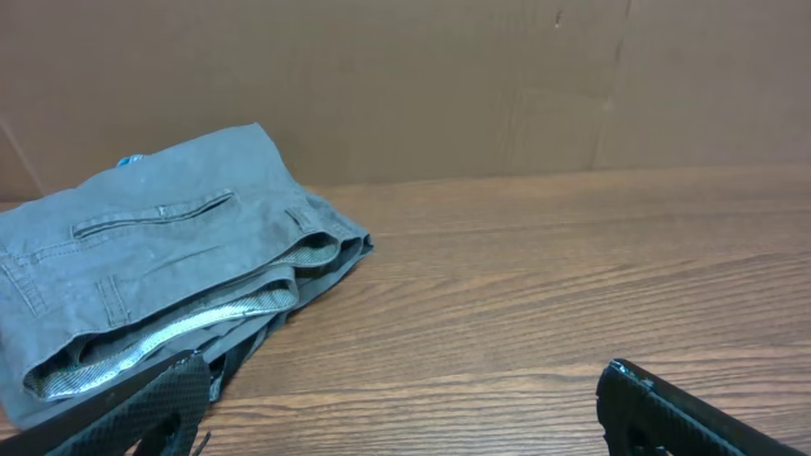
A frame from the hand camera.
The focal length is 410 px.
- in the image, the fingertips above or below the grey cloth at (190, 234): below
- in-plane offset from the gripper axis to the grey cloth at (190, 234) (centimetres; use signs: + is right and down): [-18, 9]
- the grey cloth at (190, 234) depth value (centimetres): 35
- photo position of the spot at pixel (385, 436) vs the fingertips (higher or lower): lower
